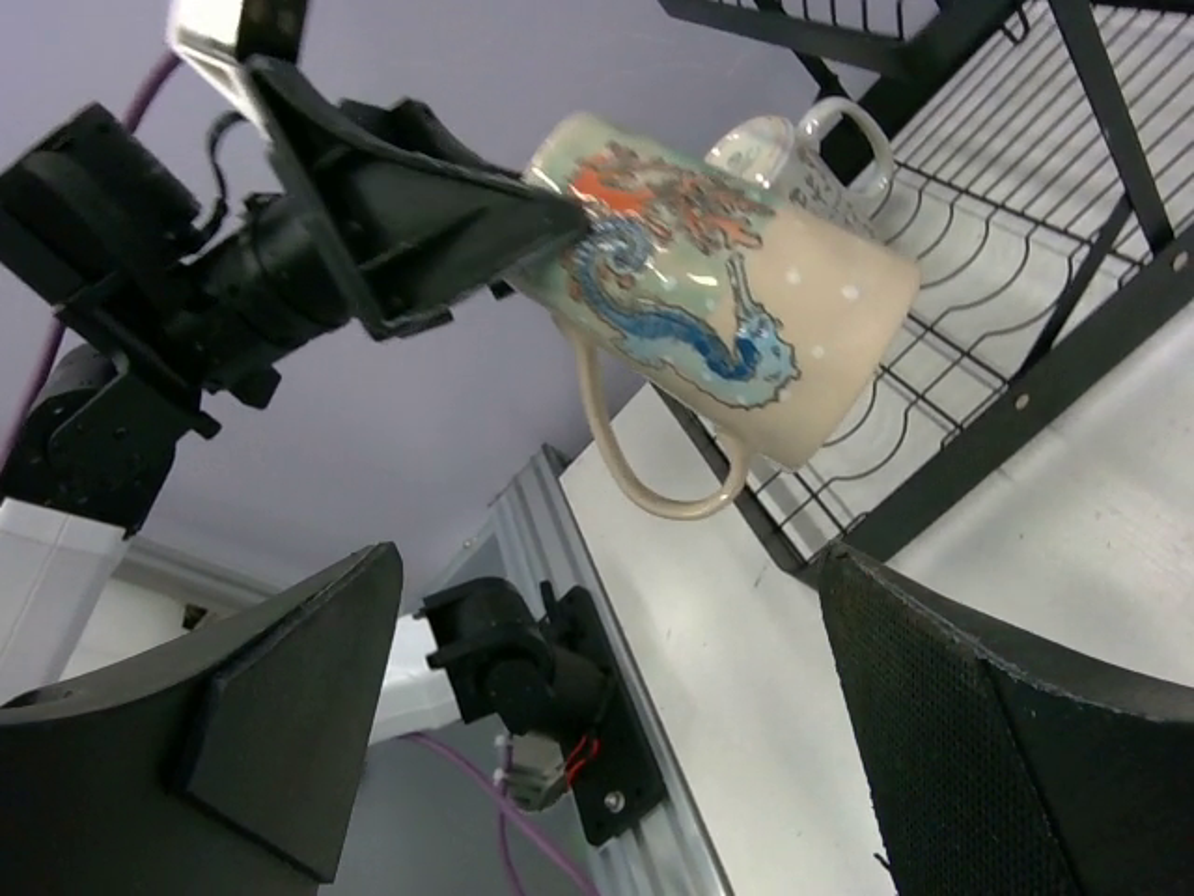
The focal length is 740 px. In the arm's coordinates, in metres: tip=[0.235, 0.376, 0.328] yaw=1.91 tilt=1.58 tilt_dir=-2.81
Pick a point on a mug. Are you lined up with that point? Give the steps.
Mug: at (760, 312)
Going straight down, the gripper lands at: (1077, 827)
Error right in the image ≈ 0.016 m, ignoring height (the point only appears left of the landing spot because of the viewpoint)
Error up in the image ≈ 0.117 m
Image right, in the arm's axes = (cos(yaw), sin(yaw)) = (cos(1.91), sin(1.91)) = (-0.333, 0.943)
Image up, in the arm's axes = (-sin(yaw), cos(yaw)) = (-0.943, -0.333)
Move = error right × image right + error up × image up = 0.016 × (-0.333, 0.943) + 0.117 × (-0.943, -0.333) = (-0.116, -0.024) m
Target = tip + move = (0.235, 0.376) + (-0.116, -0.024) = (0.119, 0.352) m
Length of the move = √((-0.116)² + (-0.024)²) = 0.118 m
Lined up (within 0.02 m)? 0.118 ≥ 0.02, so no
